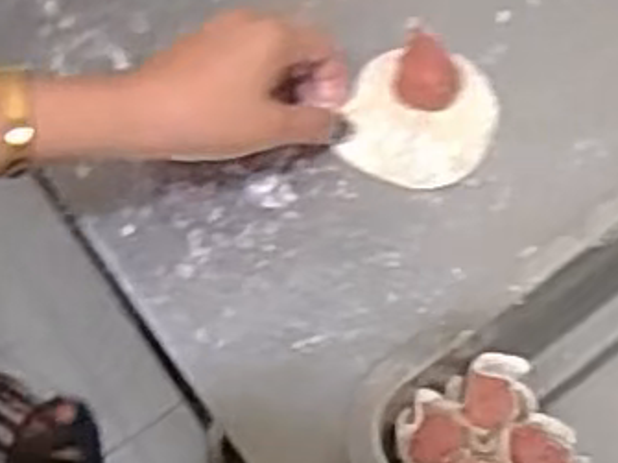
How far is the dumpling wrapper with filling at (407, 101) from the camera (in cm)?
62.2
